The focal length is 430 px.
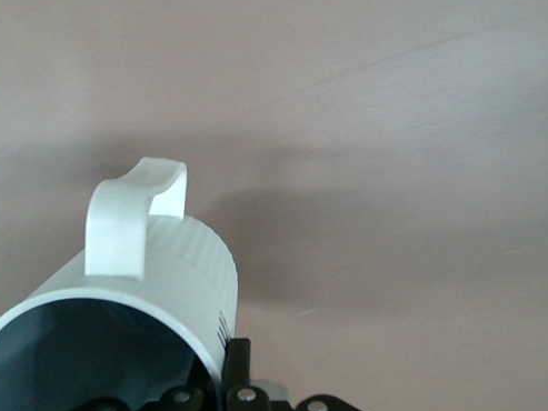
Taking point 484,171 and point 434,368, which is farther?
point 434,368

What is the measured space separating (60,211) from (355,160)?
0.657 ft

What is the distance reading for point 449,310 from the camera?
0.976ft

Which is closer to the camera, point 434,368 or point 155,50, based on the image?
point 155,50

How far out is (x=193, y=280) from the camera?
0.161 m

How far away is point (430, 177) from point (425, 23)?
94mm

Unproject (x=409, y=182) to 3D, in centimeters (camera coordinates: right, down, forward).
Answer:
(8.7, -1.5, 28.2)

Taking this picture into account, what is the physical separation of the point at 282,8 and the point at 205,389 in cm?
22.3

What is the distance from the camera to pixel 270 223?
0.287m

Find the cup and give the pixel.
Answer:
(136, 318)

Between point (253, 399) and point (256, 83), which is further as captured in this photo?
point (256, 83)

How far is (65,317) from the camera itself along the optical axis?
0.178m

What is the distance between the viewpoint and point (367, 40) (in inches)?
10.45

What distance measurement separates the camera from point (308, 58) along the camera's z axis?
0.877 ft

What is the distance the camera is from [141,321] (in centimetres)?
21.8

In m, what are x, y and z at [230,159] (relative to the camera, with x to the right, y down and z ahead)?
(-0.028, -0.030, 0.279)

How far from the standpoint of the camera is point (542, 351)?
30.3cm

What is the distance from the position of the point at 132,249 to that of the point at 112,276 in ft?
0.038
